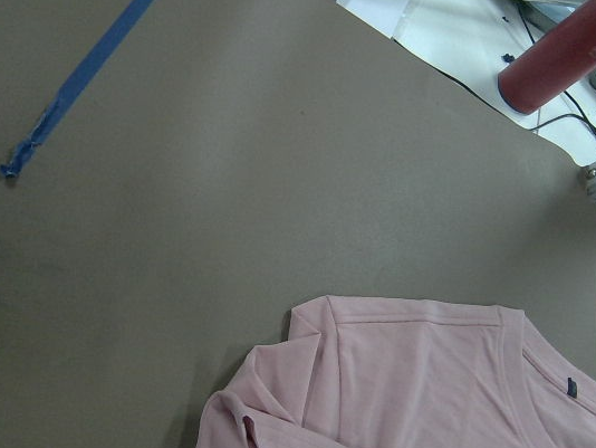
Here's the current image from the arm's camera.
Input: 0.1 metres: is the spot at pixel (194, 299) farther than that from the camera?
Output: yes
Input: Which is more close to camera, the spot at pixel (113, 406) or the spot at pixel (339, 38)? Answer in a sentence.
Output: I'd say the spot at pixel (113, 406).
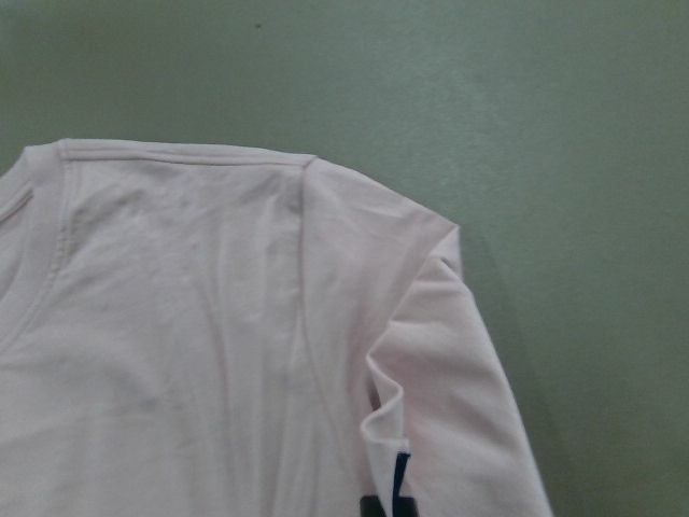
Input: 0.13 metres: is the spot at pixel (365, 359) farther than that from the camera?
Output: yes
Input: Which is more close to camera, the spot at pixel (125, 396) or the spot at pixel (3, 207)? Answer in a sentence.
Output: I'd say the spot at pixel (125, 396).
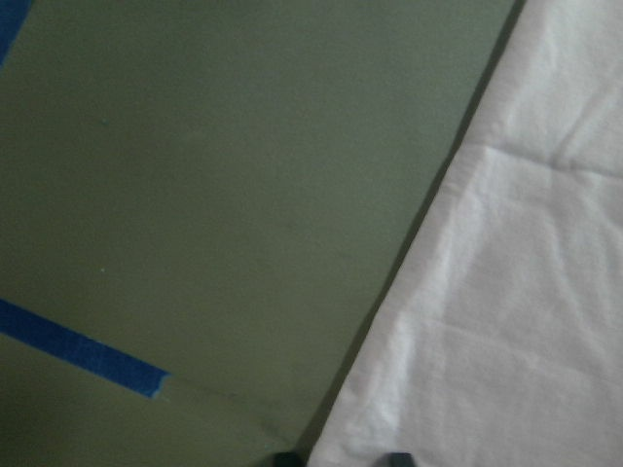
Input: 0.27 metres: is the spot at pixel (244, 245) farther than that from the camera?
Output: no
